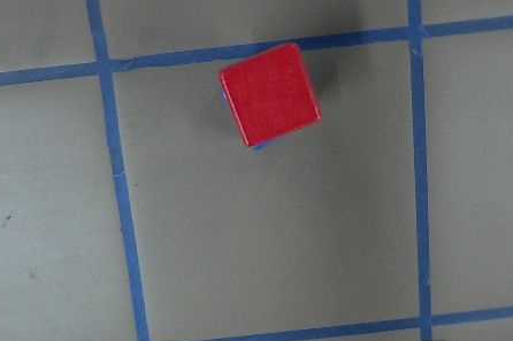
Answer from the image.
The range from the camera to the red block is 31.8 cm.
Edge to edge, the red block spans 4.9 cm.
